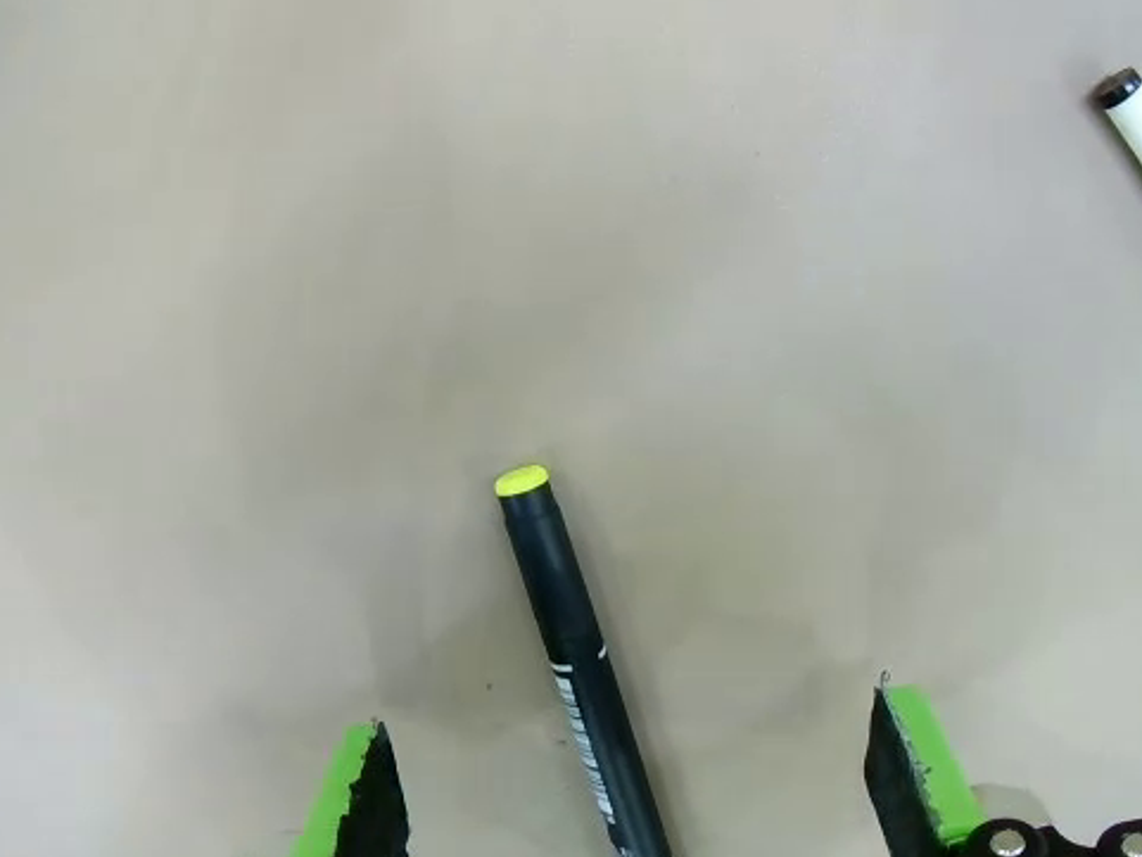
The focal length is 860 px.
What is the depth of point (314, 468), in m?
0.152
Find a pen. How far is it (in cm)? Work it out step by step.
Pixel: (571, 646)
Opposite edges: (574, 745), (631, 727)
Size in pixels = √((631 - 574)² + (745 - 727)²) = 60 px
Real size ≈ 1.1 cm
Depth = focal length · real size / size in pixels = 860 · 1.1 / 60 = 15.8 cm
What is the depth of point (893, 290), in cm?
13.7
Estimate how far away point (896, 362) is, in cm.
14.0
